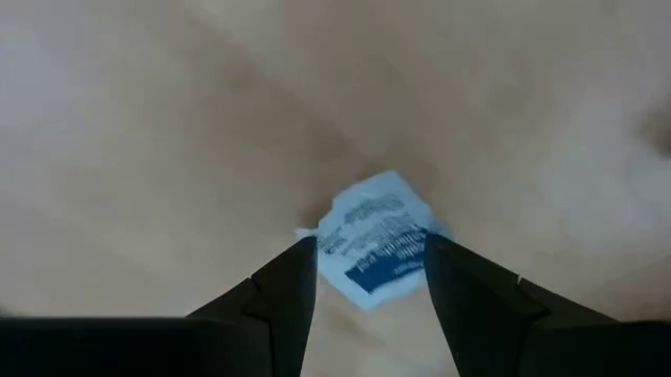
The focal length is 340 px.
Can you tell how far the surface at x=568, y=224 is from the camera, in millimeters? About 116 millimeters from the camera.
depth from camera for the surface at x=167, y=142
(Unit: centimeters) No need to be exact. About 10 centimeters.
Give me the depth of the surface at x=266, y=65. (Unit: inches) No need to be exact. I'd estimate 4 inches.
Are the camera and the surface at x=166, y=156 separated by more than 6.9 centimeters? Yes
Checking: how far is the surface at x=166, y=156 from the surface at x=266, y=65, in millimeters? It comes to 45 millimeters.
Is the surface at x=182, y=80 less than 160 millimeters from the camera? Yes
